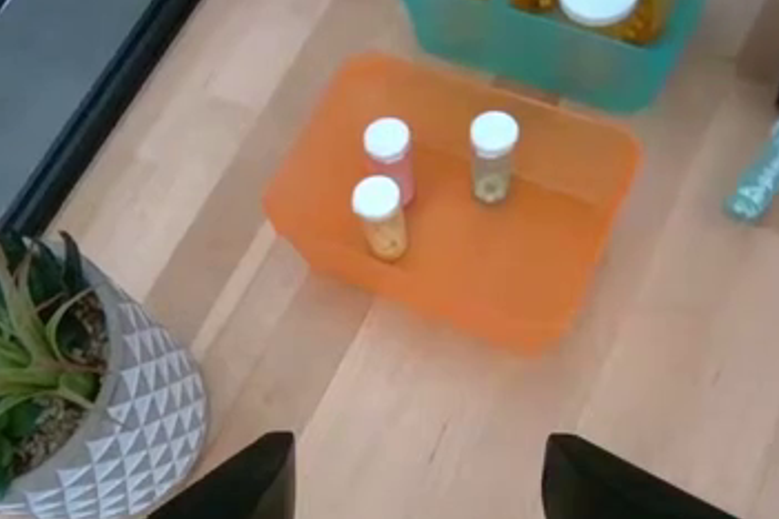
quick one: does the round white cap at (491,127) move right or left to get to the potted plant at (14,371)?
left
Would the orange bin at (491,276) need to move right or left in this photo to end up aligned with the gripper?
left
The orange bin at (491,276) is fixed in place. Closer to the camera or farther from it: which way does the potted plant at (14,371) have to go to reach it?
farther
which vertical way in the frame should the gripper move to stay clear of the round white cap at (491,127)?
down
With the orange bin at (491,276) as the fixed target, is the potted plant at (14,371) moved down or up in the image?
up
